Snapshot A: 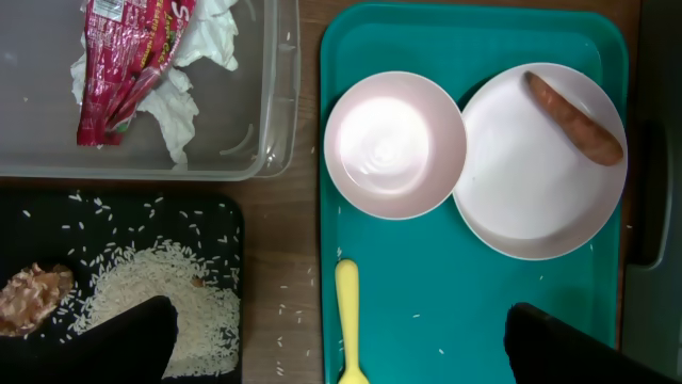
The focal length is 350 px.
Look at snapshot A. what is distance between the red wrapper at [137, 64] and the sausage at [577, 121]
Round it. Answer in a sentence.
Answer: The real-world distance between the red wrapper at [137, 64] and the sausage at [577, 121] is approximately 38 cm.
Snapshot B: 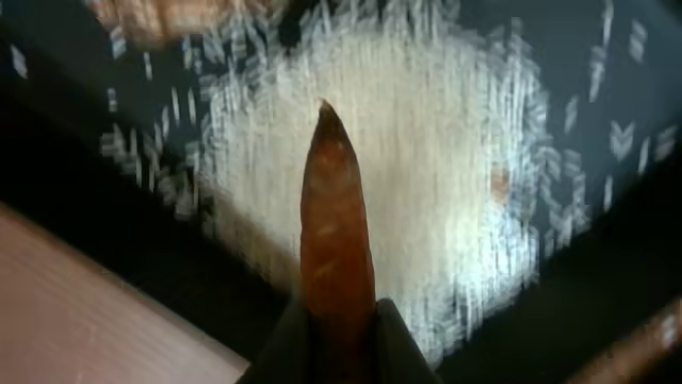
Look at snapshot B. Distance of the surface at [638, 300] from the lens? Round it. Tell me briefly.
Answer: The surface at [638, 300] is at a depth of 11 cm.
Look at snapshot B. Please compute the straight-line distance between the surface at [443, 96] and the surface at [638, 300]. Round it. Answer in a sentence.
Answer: The real-world distance between the surface at [443, 96] and the surface at [638, 300] is approximately 9 cm.
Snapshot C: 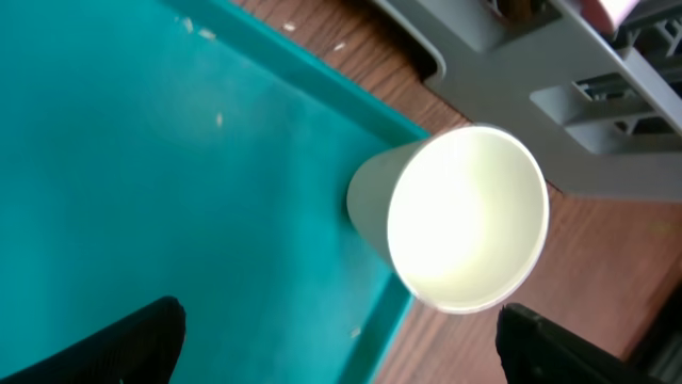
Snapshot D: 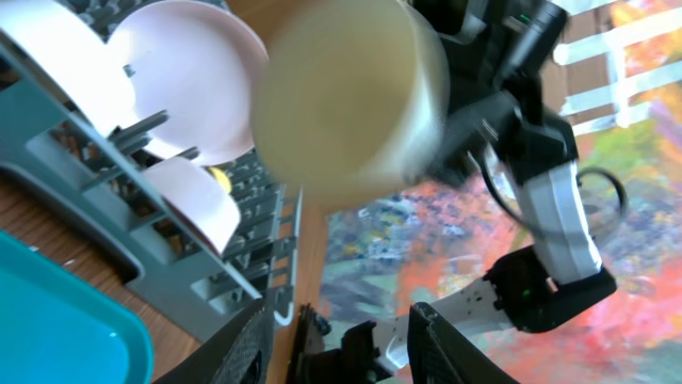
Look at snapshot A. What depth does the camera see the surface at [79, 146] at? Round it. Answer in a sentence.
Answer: The surface at [79, 146] has a depth from the camera of 29 cm.
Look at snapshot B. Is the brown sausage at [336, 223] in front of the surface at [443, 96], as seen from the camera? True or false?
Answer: True
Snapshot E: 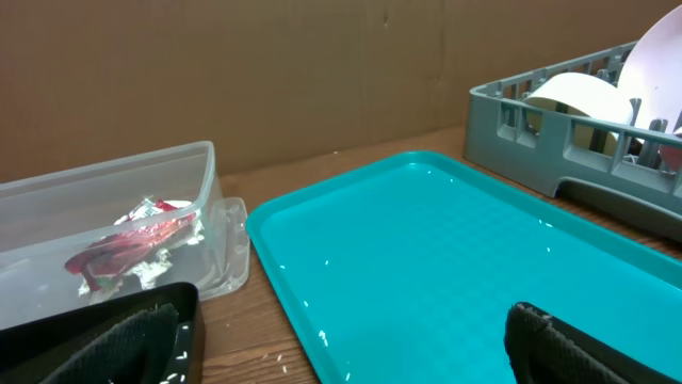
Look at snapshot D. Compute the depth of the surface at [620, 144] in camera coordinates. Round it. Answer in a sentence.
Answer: From the lens, the surface at [620, 144] is about 84 cm away.
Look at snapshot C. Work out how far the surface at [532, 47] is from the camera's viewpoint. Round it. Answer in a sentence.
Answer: From where the picture was taken, the surface at [532, 47] is about 15 cm away.
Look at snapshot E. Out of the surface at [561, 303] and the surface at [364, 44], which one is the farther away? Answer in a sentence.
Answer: Seen from the camera, of the surface at [561, 303] and the surface at [364, 44] the further one is the surface at [364, 44].
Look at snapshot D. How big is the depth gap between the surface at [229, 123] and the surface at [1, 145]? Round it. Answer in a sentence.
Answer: The range offset of the surface at [229, 123] beyond the surface at [1, 145] is 17 cm.
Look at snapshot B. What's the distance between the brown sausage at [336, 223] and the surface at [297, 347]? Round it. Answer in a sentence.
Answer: The Euclidean distance from the brown sausage at [336, 223] to the surface at [297, 347] measures 3 cm.
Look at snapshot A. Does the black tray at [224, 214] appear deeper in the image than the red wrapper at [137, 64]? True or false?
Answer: True
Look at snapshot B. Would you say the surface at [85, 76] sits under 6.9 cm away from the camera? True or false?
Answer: False
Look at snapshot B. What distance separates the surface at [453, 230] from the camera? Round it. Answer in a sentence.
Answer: Looking through the camera, the surface at [453, 230] is about 14 cm away.
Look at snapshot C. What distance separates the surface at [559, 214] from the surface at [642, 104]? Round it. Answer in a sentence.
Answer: The distance of the surface at [559, 214] from the surface at [642, 104] is about 13 cm.
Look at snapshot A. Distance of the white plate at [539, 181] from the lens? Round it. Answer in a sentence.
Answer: The white plate at [539, 181] lies at roughly 35 cm from the camera.
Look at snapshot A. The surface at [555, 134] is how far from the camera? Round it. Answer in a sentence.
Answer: Looking through the camera, the surface at [555, 134] is about 34 cm away.
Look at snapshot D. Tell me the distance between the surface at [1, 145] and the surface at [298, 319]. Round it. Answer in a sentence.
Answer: The surface at [1, 145] and the surface at [298, 319] sit about 53 cm from each other.
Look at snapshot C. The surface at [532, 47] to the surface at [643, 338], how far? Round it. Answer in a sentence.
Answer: The vector from the surface at [532, 47] to the surface at [643, 338] has a length of 31 cm.
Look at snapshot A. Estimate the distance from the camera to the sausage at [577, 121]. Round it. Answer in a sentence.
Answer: Relative to the camera, the sausage at [577, 121] sits at a depth of 32 cm.
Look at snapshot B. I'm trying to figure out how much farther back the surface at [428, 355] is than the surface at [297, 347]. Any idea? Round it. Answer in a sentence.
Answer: The camera's distance to the surface at [428, 355] is greater than its distance to the surface at [297, 347] by 9 cm.
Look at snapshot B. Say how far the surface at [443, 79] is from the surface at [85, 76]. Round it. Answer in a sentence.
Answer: Measured in 3D, the distance from the surface at [443, 79] to the surface at [85, 76] is 14 cm.
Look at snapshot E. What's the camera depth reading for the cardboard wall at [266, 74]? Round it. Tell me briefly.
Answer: The depth of the cardboard wall at [266, 74] is 54 cm.
